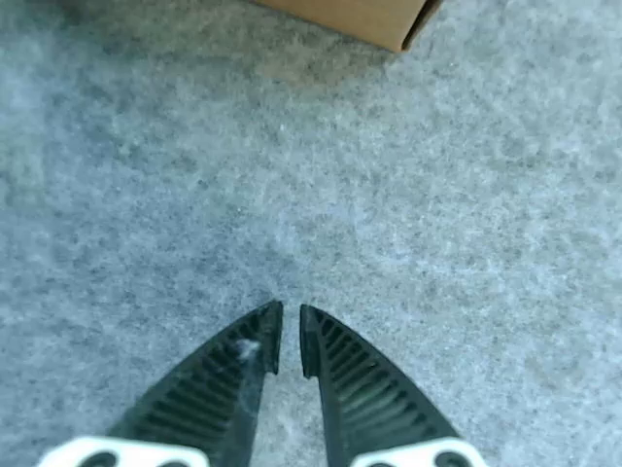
the surface at (30, 422) depth estimate: 12.1 centimetres
the surface at (72, 374) depth estimate: 12.4 centimetres
the surface at (149, 403) depth estimate: 8.5 centimetres
